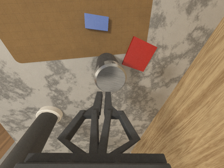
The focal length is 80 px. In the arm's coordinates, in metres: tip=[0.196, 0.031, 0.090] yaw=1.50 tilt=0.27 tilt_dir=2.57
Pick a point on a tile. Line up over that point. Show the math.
Tile: pixel (138, 54)
Spot straight below the gripper: (103, 82)
Gap right in the image ≈ 0.120 m
Gap up in the image ≈ 0.032 m
Image right, in the arm's axes = (cos(yaw), sin(yaw)) = (cos(1.50), sin(1.50)) = (0.071, 0.997)
Image up, in the arm's axes = (-sin(yaw), cos(yaw)) = (-0.997, 0.071)
Move = gap right × image right + gap up × image up = 0.120 × (0.071, 0.997) + 0.032 × (-0.997, 0.071) = (-0.023, 0.122) m
Target = tip + move = (0.196, 0.031) + (-0.023, 0.122) = (0.173, 0.153) m
Length of the move = √((-0.023)² + 0.122²) = 0.124 m
Lined up before moving (within 0.02 m)? 0.124 ≥ 0.02, so no
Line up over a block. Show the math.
Block: pixel (96, 22)
Spot straight below the gripper: (103, 82)
Gap right in the image ≈ -0.008 m
Gap up in the image ≈ 0.110 m
Image right, in the arm's axes = (cos(yaw), sin(yaw)) = (cos(1.50), sin(1.50)) = (0.071, 0.997)
Image up, in the arm's axes = (-sin(yaw), cos(yaw)) = (-0.997, 0.071)
Move = gap right × image right + gap up × image up = -0.008 × (0.071, 0.997) + 0.110 × (-0.997, 0.071) = (-0.110, 0.000) m
Target = tip + move = (0.196, 0.031) + (-0.110, 0.000) = (0.086, 0.031) m
Length of the move = √((-0.110)² + 0.000²) = 0.110 m
Lined up before moving (within 0.02 m)? 0.110 ≥ 0.02, so no
